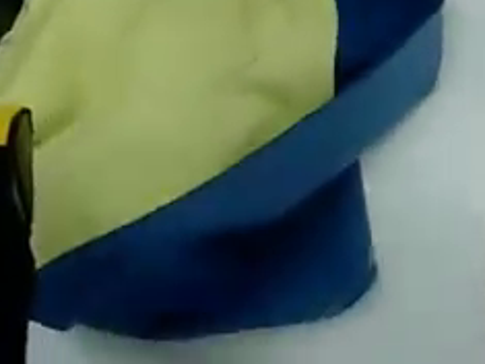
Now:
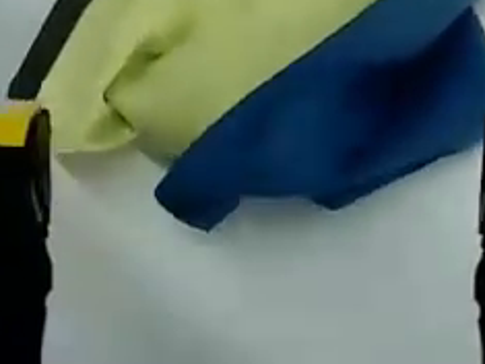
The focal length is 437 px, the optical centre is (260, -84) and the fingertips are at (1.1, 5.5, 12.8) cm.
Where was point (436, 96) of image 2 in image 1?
[296, 265]
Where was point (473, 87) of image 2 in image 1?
[336, 260]
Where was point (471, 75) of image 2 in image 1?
[337, 246]
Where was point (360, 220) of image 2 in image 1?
out of view
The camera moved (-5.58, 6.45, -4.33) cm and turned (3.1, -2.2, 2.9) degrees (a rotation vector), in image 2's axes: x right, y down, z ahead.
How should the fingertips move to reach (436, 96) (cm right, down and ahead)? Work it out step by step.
Match in image 1: (296, 265)
Lens distortion: too large to triangulate
Depth: about 16.7 cm
Right of the camera: about 7.6 cm
Down from the camera: about 7.7 cm
Offset = (right, down, depth) - fingertips = (7.6, 7.7, 16.7) - (1.1, 5.5, 12.8) = (6.5, 2.2, 3.9) cm
Between the fingers? no
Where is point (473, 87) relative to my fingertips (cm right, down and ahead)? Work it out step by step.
Match in image 1: (336, 260)
Lens distortion: too large to triangulate
Depth: about 16.6 cm
Right of the camera: about 9.4 cm
Down from the camera: about 7.5 cm
Offset = (right, down, depth) - fingertips = (9.4, 7.5, 16.6) - (1.1, 5.5, 12.8) = (8.3, 2.0, 3.8) cm
Between the fingers? no
